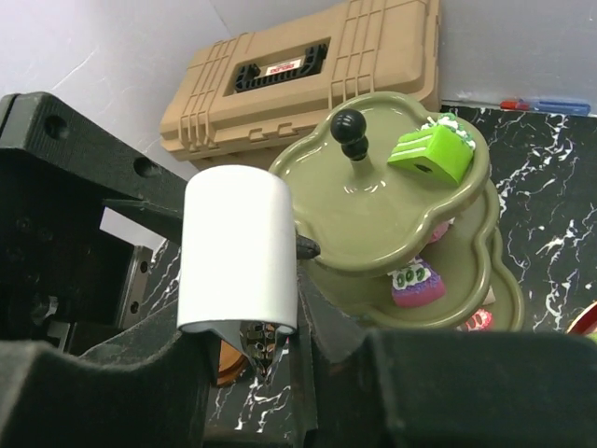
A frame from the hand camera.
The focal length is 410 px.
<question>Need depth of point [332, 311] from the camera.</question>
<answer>Roughly 0.098 meters from the viewpoint.</answer>
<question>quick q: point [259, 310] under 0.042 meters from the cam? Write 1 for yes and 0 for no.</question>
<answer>0</answer>
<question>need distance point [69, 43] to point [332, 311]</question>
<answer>My estimate is 0.748 meters.</answer>
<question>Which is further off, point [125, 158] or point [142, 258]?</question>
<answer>point [142, 258]</answer>
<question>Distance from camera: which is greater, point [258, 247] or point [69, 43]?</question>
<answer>Farther: point [69, 43]</answer>
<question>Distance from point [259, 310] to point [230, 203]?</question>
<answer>Roughly 0.027 meters.</answer>
